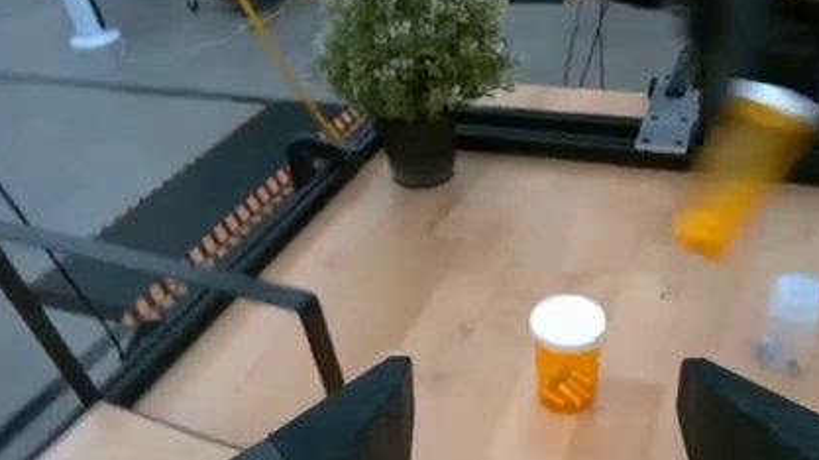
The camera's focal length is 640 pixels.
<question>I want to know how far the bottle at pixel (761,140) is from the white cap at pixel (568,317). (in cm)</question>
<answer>Roughly 18.7 centimetres</answer>
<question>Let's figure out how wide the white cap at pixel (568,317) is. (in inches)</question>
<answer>Roughly 1.7 inches</answer>
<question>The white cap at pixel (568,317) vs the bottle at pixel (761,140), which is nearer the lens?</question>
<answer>The bottle</answer>
